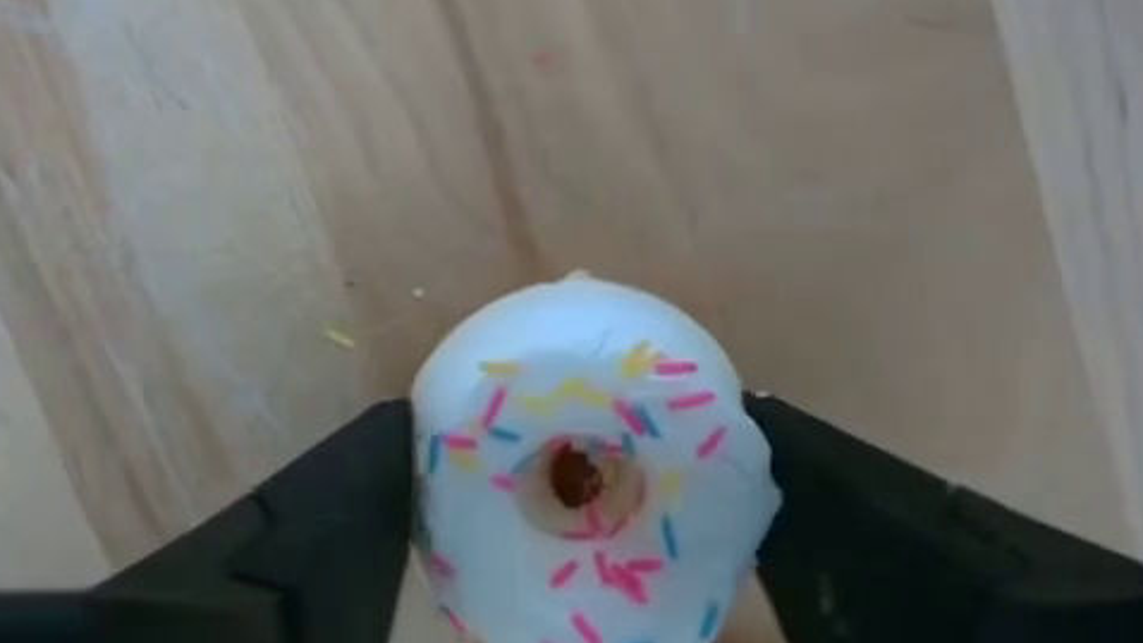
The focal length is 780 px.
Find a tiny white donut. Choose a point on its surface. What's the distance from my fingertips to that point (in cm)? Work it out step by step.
Where the fingertips would meet: pixel (566, 415), depth ≈ 11.0 cm
Tiny white donut: pixel (596, 488), depth ≈ 9.2 cm
Forward = object depth - fingertip depth = 9.2 - 11.0 = -1.8 cm
Right of the fingertips ≈ 0.2 cm
Down from the fingertips ≈ 0.6 cm
Straight-line distance = √(forward² + right² + down²) = √((-1.8)² + 0.2² + 0.6²) = 1.9 cm
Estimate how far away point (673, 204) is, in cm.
10.1
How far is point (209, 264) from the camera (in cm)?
9.9
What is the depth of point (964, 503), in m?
0.071
